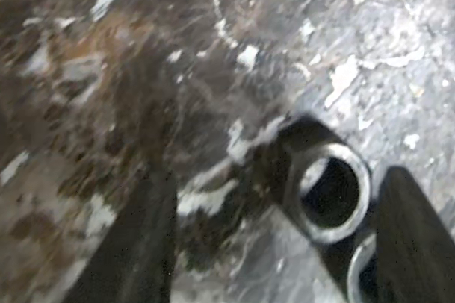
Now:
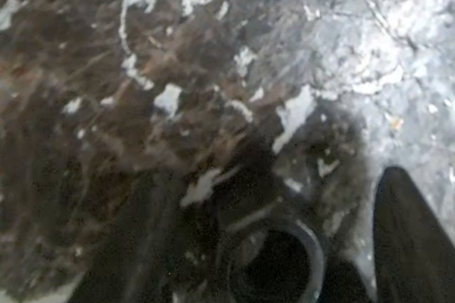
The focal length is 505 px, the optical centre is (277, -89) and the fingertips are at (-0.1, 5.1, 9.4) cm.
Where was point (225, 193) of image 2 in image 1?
[288, 137]
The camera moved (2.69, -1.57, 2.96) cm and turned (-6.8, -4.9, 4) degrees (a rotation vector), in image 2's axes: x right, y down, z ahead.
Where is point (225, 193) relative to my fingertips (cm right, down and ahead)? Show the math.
Match in image 1: (288, 137)
Lens distortion: small
With the camera's turn undone = (288, 137) rotated by (6.8, 4.9, -4) degrees = (343, 67)
Parallax in y = 67 − 193 = -126 px
Pixels from centre = 67 − (-89) = 156 px
Depth = (focal length × move down − pixels from centre × move ahead) / parallax = (505 × (-1.57) − 156 × 2.96) / (-126) = (-792.85 − 461.76) / (-126) = -1254.61 / (-126) = 10.0 cm
Right of the camera ≈ -1.0 cm
Down from the camera ≈ 5.2 cm
From the fingertips = (right, down, depth) − fingertips = (-1.0, 5.2, 10.0) − (-0.1, 5.1, 9.4) = (-0.9, 0.1, 0.6) cm
Would closing now pinch that exact spot? yes
